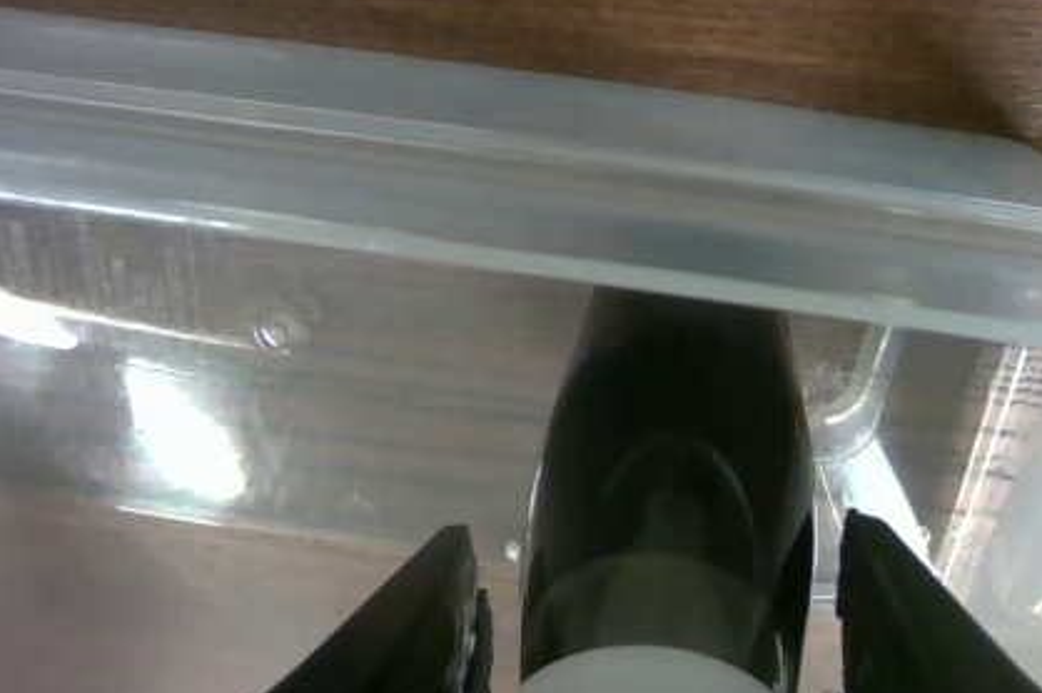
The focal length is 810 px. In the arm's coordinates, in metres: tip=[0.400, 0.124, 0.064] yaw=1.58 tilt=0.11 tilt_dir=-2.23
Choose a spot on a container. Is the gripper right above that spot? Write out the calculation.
Container: at (225, 255)
Spot straight below the gripper: (658, 319)
Offset right in the picture ≈ -0.090 m
Offset up in the picture ≈ 0.010 m
Picture right, in the arm's axes = (cos(yaw), sin(yaw)) = (cos(1.58), sin(1.58)) = (-0.009, 1.000)
Picture up, in the arm's axes = (-sin(yaw), cos(yaw)) = (-1.000, -0.009)
Move = offset right * picture right + offset up * picture up = -0.090 * (-0.009, 1.000) + 0.010 * (-1.000, -0.009) = (-0.009, -0.090) m
Goal = tip + move = (0.400, 0.124) + (-0.009, -0.090) = (0.391, 0.034) m
Distance to move = sqrt((-0.009)^2 + (-0.090)^2) = 0.090 m
Lined up (within 0.02 m)? 0.090 >= 0.02, so no
